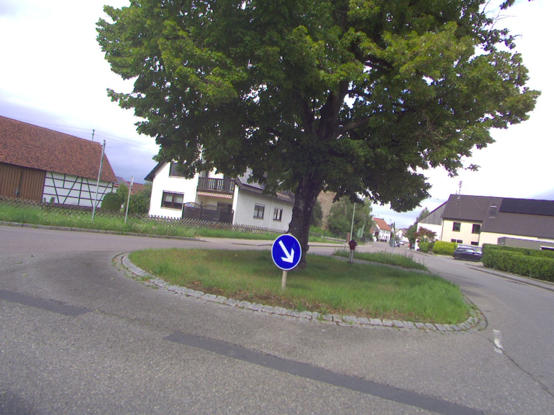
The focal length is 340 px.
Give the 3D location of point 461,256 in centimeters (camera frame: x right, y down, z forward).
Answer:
(2130, 544, 3822)

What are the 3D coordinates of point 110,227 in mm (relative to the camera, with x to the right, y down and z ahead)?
(-6871, 800, 14561)

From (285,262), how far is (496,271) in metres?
22.4

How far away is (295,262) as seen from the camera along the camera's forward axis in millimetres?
5819

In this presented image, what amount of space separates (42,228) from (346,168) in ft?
37.6

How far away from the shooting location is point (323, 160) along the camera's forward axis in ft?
25.0

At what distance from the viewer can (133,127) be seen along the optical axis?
729 centimetres

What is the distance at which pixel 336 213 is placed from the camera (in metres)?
48.6

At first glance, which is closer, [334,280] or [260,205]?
[334,280]

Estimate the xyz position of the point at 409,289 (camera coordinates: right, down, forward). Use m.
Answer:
(2.90, 1.73, 7.26)

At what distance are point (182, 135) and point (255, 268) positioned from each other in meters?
3.35

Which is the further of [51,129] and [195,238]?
[51,129]

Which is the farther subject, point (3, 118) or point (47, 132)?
point (47, 132)

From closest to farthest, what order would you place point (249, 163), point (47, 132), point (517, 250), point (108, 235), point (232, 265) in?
point (232, 265), point (249, 163), point (108, 235), point (517, 250), point (47, 132)

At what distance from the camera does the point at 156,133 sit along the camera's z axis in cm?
757

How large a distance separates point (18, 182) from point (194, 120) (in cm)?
3674

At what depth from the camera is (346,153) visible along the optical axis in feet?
25.5

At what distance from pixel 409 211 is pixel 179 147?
860cm

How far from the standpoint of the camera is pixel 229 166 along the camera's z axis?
10185 millimetres

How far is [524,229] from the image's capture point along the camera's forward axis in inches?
1545

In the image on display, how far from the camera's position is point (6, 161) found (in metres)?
34.7

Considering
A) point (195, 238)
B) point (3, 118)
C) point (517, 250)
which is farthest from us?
point (3, 118)

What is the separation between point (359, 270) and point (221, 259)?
450cm
